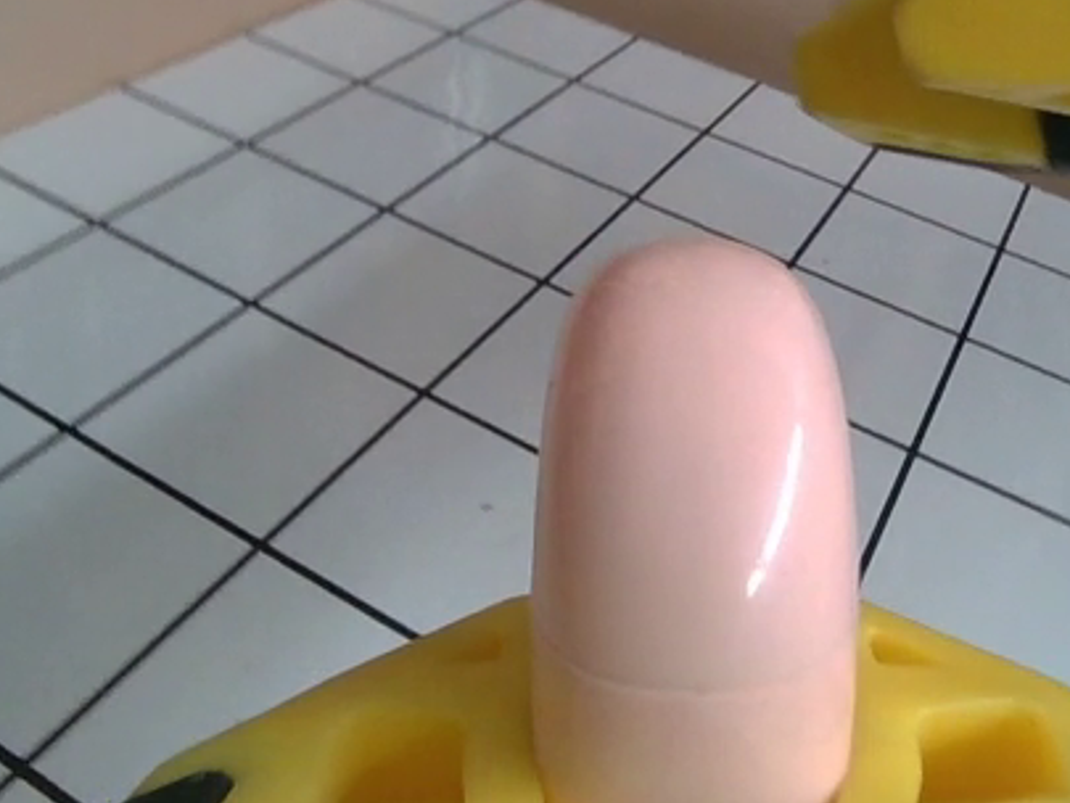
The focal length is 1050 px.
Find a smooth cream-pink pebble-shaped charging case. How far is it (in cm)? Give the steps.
Position in the image: (693, 577)
Opposite edges: (535, 573), (854, 573)
Size in the image = 854 - 535 = 319 px
True size ≈ 1.9 cm
Distance = focal length * true size / size in the image = 1050 * 1.9 / 319 = 6.3 cm
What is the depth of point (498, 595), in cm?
38.8
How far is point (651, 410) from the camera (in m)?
0.061
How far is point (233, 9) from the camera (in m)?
0.678
